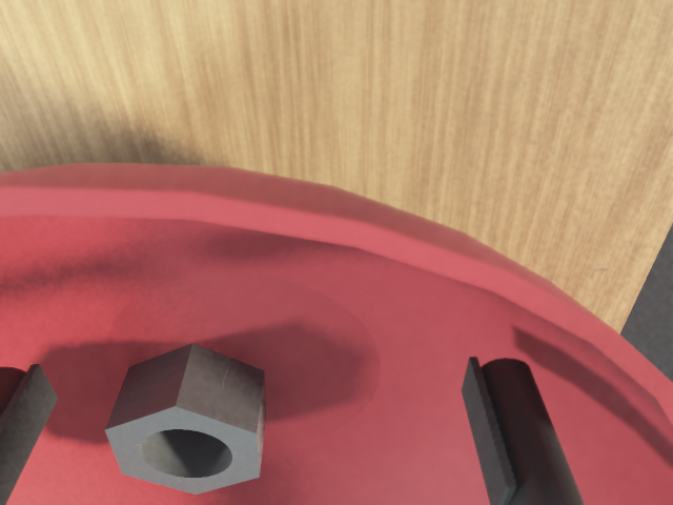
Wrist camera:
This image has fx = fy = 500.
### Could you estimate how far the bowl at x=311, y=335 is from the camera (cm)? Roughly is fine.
Depth: 14 centimetres.

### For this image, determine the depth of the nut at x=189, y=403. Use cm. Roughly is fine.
Maybe 13 centimetres.

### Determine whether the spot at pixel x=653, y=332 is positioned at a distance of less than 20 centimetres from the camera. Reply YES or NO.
YES.

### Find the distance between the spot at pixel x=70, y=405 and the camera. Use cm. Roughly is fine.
Roughly 15 centimetres.

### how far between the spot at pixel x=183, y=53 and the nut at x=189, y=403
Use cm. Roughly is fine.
roughly 8 centimetres

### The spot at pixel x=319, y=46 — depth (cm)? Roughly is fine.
The camera is 9 centimetres from the spot at pixel x=319, y=46.

